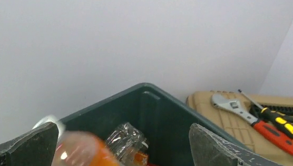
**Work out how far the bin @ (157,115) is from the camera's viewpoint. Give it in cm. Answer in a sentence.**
In camera coordinates, the bin @ (157,115) has a depth of 45 cm.

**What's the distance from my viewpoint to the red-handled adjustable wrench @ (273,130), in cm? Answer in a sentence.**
In this image, the depth of the red-handled adjustable wrench @ (273,130) is roughly 52 cm.

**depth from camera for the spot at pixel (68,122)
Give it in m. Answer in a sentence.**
The camera sees the spot at pixel (68,122) at a depth of 0.36 m.

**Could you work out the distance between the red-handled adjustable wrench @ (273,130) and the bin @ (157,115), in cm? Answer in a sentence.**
The segment joining the red-handled adjustable wrench @ (273,130) and the bin @ (157,115) has a length of 28 cm.

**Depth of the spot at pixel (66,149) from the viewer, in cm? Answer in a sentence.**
Looking through the camera, the spot at pixel (66,149) is about 26 cm away.

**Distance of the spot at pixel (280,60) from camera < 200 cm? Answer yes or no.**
yes

